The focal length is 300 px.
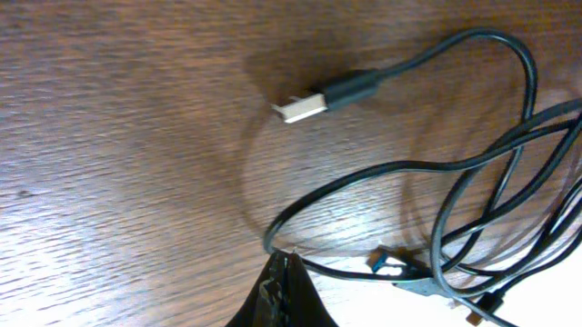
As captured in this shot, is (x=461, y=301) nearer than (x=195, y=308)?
No

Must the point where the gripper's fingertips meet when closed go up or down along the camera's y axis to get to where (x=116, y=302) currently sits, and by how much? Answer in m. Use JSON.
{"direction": "down", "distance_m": 0.018}

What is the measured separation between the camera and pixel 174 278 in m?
0.112

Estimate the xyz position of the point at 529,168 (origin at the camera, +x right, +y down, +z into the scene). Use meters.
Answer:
(0.117, 0.002, 0.143)

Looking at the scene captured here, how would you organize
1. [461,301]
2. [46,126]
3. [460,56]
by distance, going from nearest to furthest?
[46,126] < [460,56] < [461,301]

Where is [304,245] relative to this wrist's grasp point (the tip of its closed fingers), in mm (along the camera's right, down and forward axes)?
(6, 0, 28)

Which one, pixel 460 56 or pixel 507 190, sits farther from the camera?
pixel 507 190

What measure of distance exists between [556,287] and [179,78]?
0.274 meters

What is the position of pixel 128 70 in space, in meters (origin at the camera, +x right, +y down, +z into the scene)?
(-0.044, -0.025, 0.079)

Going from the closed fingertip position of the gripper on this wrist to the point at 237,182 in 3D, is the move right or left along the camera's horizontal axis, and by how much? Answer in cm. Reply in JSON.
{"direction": "left", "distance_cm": 1.8}

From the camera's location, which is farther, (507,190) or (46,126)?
(507,190)

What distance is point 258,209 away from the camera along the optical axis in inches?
4.29

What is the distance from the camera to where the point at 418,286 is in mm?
154

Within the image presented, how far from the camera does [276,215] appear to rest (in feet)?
0.370

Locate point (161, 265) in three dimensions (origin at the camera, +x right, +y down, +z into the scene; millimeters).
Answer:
(-48, 37, 108)

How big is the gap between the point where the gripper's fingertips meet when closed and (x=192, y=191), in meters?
0.041

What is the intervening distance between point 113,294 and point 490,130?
0.164m

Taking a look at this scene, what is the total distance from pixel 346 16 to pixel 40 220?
0.111m

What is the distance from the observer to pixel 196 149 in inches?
3.68

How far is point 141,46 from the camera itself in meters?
0.078

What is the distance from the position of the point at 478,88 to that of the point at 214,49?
0.327 feet

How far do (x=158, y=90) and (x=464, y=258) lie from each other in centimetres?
16.9

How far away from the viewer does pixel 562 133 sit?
0.455 feet

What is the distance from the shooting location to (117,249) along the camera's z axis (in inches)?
3.94

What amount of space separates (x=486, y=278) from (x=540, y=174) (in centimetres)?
7.1

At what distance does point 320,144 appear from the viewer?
10.5 centimetres

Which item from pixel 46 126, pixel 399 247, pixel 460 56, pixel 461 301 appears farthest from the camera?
pixel 461 301
